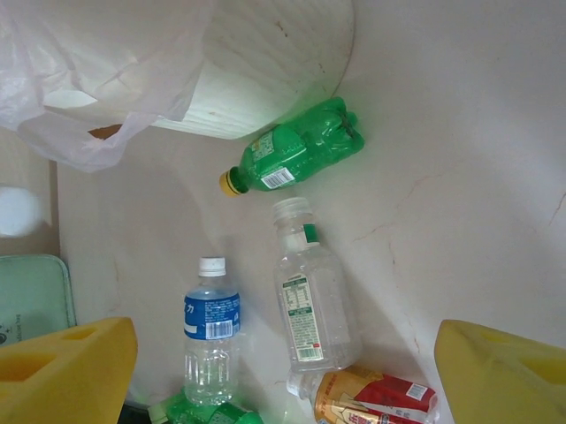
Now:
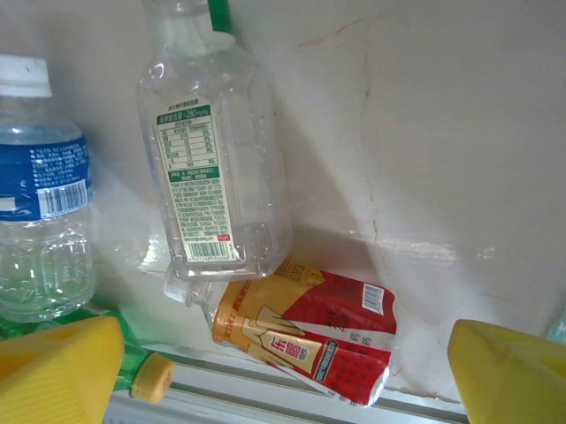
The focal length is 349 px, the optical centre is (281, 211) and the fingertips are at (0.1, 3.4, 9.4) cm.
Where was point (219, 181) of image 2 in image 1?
[312, 314]
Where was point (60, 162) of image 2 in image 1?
[218, 309]
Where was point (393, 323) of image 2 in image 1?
[426, 405]
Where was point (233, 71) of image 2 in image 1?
[317, 260]
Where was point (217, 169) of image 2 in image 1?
[310, 308]
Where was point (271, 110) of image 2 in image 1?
[342, 276]
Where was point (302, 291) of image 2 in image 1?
[366, 383]
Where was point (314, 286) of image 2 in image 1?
[375, 381]
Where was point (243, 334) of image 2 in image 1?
[332, 411]
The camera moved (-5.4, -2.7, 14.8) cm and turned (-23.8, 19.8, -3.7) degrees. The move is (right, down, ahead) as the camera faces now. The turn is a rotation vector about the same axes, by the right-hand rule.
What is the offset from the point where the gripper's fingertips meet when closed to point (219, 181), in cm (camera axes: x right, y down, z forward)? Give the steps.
In image 1: (312, 314)
Lens distortion: small
Without the rotation = (312, 314) rotated by (23.8, -19.8, 3.7) degrees = (187, 163)
Parallax in x = 187 - 219 = -32 px
Pixels from centre = 187 - 281 = -94 px
Depth = (focal length * move right - pixels from centre * move ahead) / parallax = (349 * (-5.4) - (-94) * 14.8) / (-32) = (-1884.6 - (-1391.2)) / (-32) = -493.4 / (-32) = 15.4 cm
Right of the camera = (x - centre x) * depth / focal length = (219 - 281) * 15.4 / 349 = -2.7 cm
Down from the camera = (y - centre y) * depth / focal length = (181 - 211) * 15.4 / 349 = -1.3 cm
From the fingertips = (right, down, depth) - fingertips = (-2.7, -1.3, 15.4) - (0.1, 3.4, 9.4) = (-2.8, -4.7, 6.0) cm
Between the fingers? no
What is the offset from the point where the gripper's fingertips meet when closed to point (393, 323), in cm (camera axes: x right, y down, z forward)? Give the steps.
In image 1: (426, 405)
Lens distortion: small
Without the rotation = (426, 405) rotated by (23.8, -19.8, 3.7) degrees = (281, 239)
Parallax in x = 281 - 393 = -112 px
Pixels from centre = 281 - 281 = 0 px
Depth = (focal length * move right - pixels from centre * move ahead) / parallax = (349 * (-5.4) - 0 * 14.8) / (-112) = (-1884.6 - 0) / (-112) = -1884.6 / (-112) = 16.8 cm
Right of the camera = (x - centre x) * depth / focal length = (393 - 281) * 16.8 / 349 = 5.4 cm
Down from the camera = (y - centre y) * depth / focal length = (323 - 211) * 16.8 / 349 = 5.4 cm
From the fingertips = (right, down, depth) - fingertips = (5.4, 5.4, 16.8) - (0.1, 3.4, 9.4) = (5.3, 2.0, 7.4) cm
Between the fingers? no
